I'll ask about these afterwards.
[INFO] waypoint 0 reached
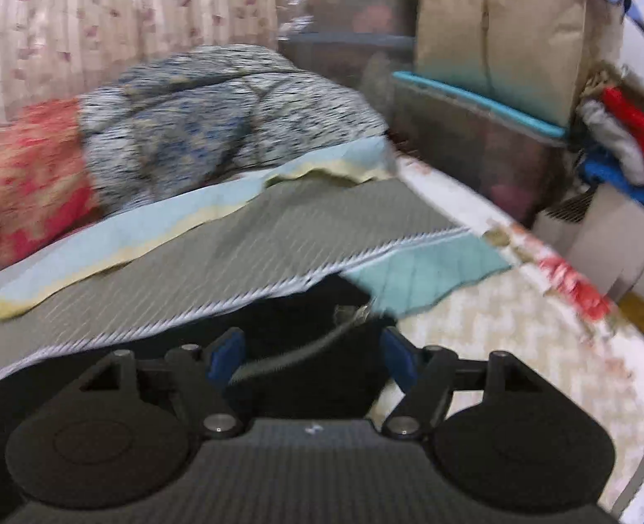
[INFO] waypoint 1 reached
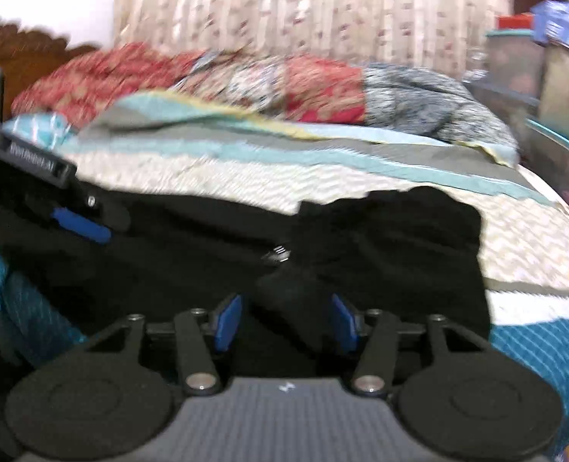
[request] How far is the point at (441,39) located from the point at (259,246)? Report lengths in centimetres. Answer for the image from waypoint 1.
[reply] approximately 149.7cm
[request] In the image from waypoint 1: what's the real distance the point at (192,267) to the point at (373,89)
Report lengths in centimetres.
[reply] approximately 76.5cm
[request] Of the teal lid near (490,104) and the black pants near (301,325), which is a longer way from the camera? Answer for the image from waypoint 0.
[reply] the teal lid
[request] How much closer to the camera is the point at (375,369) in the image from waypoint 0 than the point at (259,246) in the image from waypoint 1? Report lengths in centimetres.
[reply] 5.5cm
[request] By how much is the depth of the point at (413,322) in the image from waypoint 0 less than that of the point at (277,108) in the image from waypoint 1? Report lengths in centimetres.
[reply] 48.5cm
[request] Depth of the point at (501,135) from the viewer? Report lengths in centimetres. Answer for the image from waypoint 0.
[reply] approximately 42.4cm
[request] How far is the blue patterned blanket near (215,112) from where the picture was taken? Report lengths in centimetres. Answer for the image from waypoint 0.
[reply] approximately 48.4cm
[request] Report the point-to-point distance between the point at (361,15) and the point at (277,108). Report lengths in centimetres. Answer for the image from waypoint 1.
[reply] approximately 88.3cm
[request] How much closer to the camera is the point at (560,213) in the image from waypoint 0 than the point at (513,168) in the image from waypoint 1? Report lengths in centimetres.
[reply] 21.7cm
